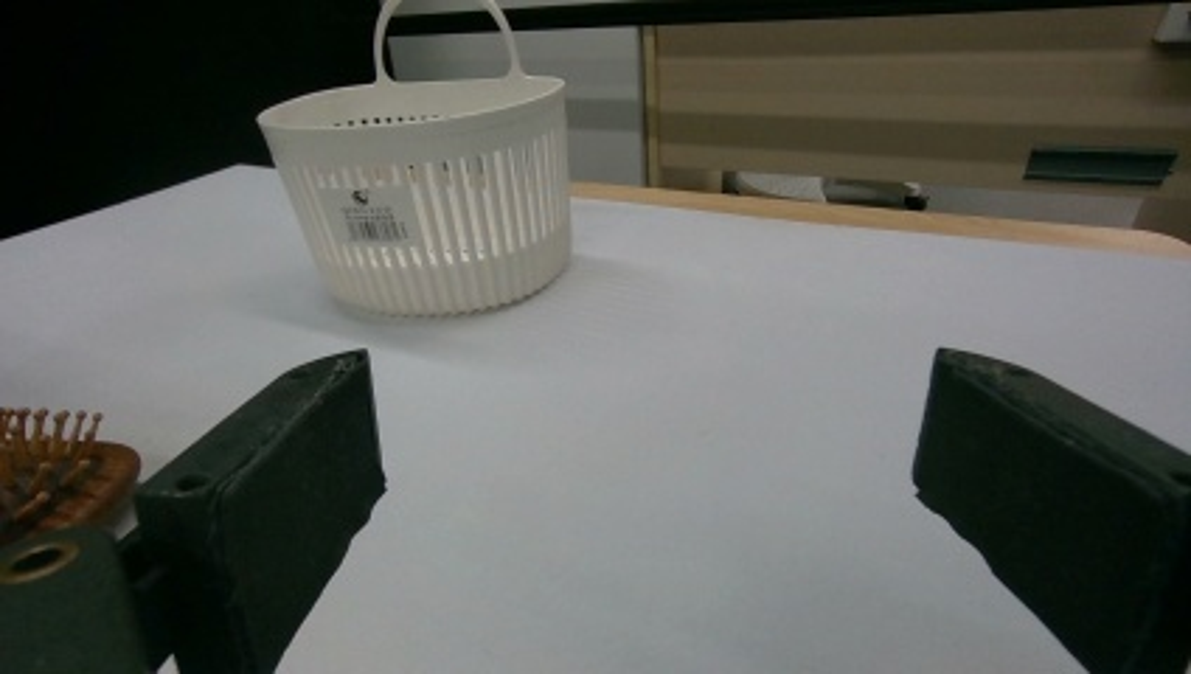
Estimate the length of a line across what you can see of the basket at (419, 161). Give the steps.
Actual span ≈ 14.3 cm
Edge pixels: (276, 165), (565, 149)
Span in the image = √((565 - 276)² + (165 - 149)²) = 289 px
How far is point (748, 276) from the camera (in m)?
0.334
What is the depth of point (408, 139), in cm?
26.5
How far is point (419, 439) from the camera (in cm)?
23.7
